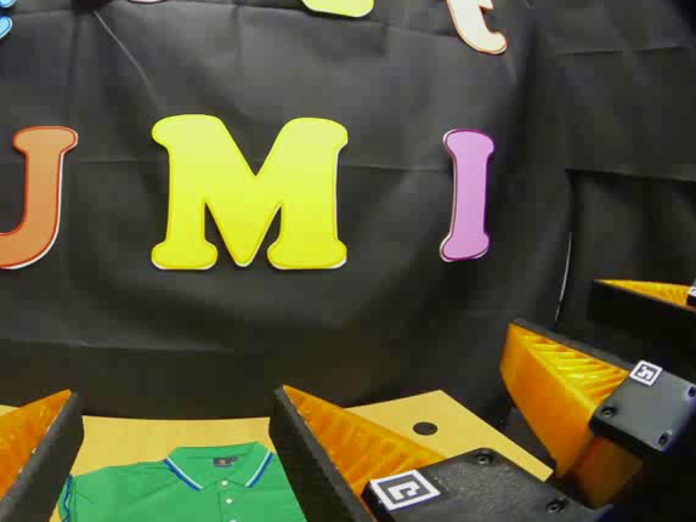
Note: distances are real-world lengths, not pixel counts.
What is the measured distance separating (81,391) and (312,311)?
1.528 ft

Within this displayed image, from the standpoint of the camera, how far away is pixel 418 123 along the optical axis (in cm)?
79.0

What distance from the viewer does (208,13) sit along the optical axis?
589 millimetres

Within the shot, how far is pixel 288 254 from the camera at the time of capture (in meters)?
0.684

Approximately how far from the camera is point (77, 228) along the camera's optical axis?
52.5 centimetres

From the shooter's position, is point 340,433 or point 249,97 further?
point 249,97

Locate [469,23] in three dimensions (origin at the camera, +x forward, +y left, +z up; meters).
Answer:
(0.818, -0.401, 0.655)

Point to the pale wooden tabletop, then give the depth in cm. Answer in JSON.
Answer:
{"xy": [440, 414], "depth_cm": 76.1}

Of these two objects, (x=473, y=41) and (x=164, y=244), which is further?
(x=473, y=41)

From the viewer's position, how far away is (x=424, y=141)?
0.789 meters

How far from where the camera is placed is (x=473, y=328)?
870 millimetres

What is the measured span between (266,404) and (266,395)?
0.026 m

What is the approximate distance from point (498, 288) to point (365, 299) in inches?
13.92

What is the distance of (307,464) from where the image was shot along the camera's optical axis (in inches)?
4.15

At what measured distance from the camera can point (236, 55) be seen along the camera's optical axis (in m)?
0.619

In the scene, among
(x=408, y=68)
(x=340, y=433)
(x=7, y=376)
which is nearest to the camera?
(x=340, y=433)

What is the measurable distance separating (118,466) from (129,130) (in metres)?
0.646

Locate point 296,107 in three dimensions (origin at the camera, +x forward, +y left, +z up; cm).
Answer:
(67.5, 7.6, 32.2)
